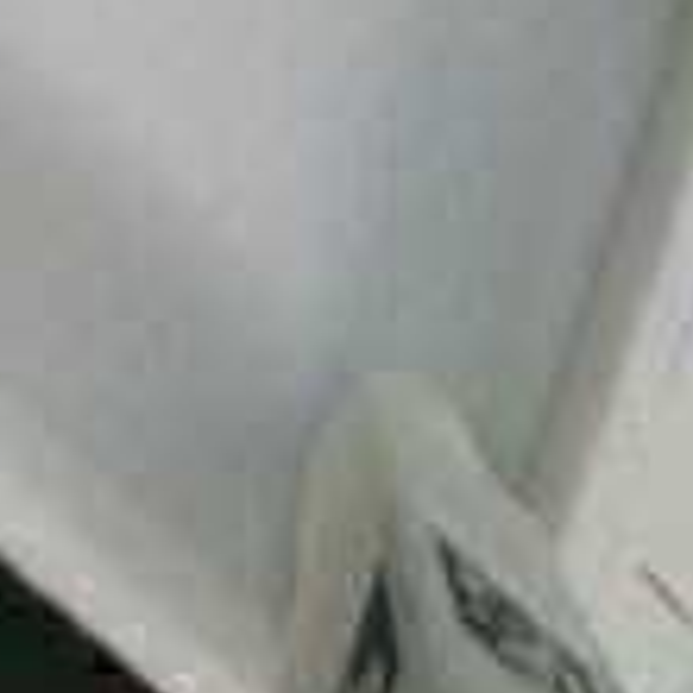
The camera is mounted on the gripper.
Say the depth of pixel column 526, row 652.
9.8 cm

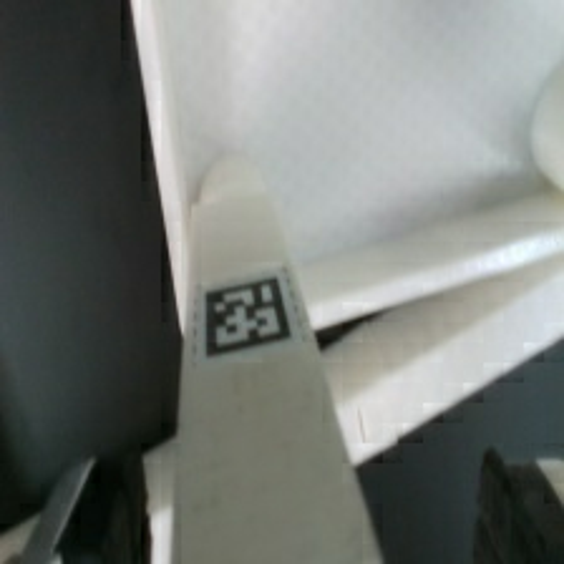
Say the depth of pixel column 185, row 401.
8.0 cm

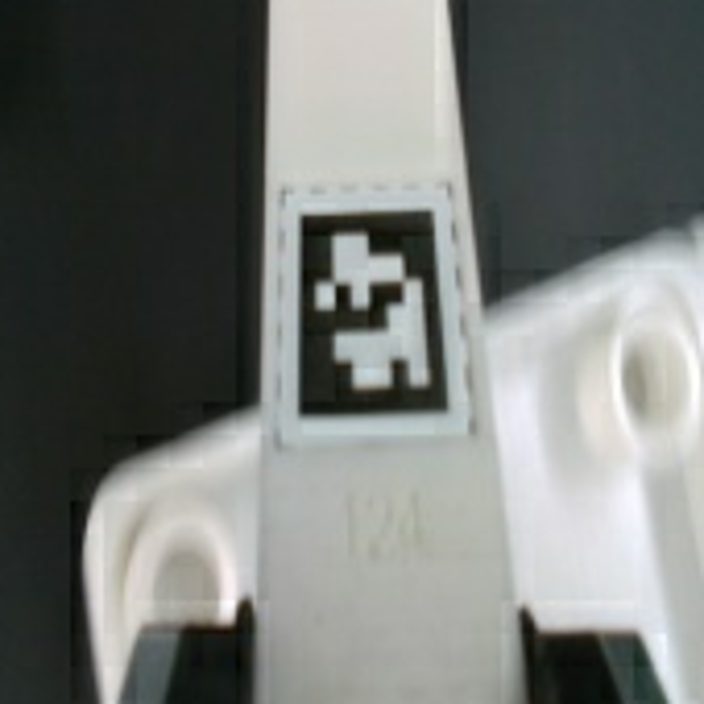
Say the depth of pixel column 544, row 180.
25.5 cm

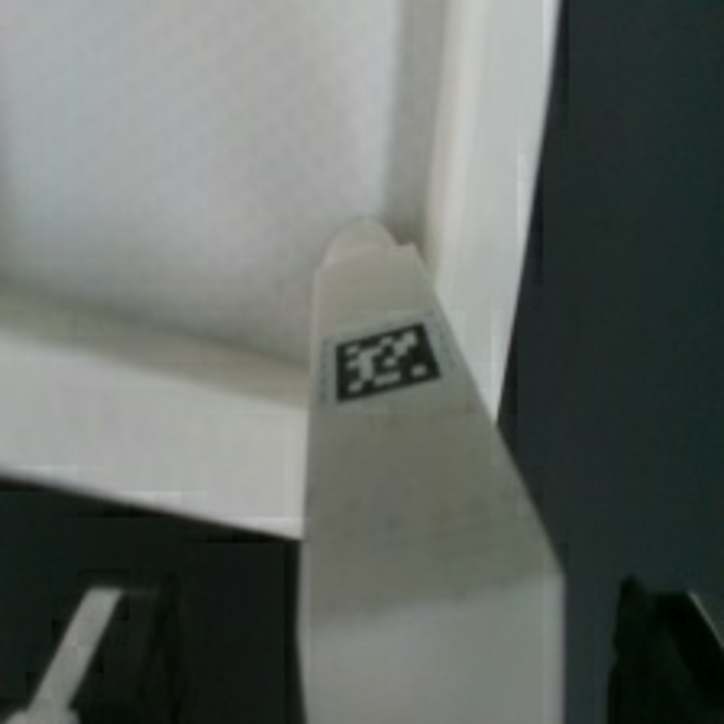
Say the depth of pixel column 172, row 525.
19.9 cm

